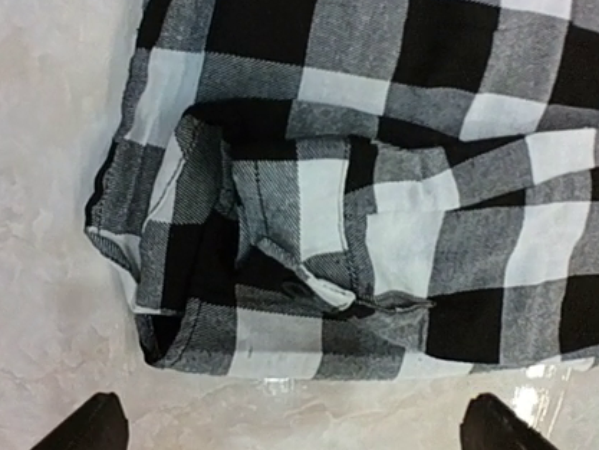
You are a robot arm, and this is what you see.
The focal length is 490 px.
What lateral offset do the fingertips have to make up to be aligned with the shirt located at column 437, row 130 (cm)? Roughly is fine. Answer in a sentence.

The arm's lateral step to align the jaws with the shirt located at column 437, row 130 is 6 cm right.

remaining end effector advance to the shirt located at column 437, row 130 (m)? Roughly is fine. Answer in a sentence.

Along where the gripper points, the separation between its tips and the shirt located at column 437, row 130 is 0.13 m.

